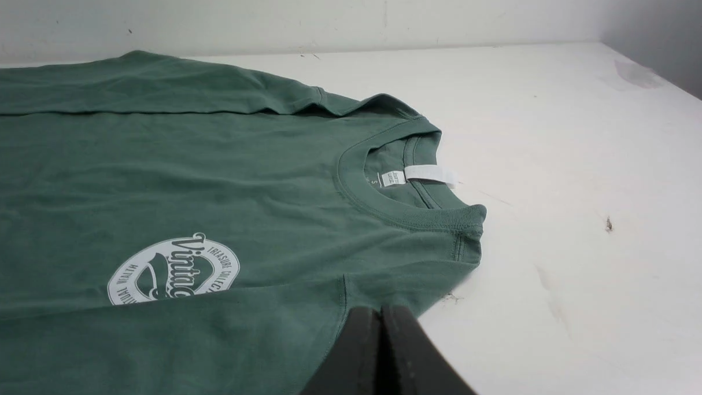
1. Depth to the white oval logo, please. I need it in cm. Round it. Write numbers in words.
Thirty-one centimetres
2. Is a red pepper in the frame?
No
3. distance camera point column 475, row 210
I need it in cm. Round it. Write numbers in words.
Thirty-six centimetres
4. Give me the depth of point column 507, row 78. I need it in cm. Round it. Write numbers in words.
Fifty-eight centimetres
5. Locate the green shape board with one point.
No green shape board in this image
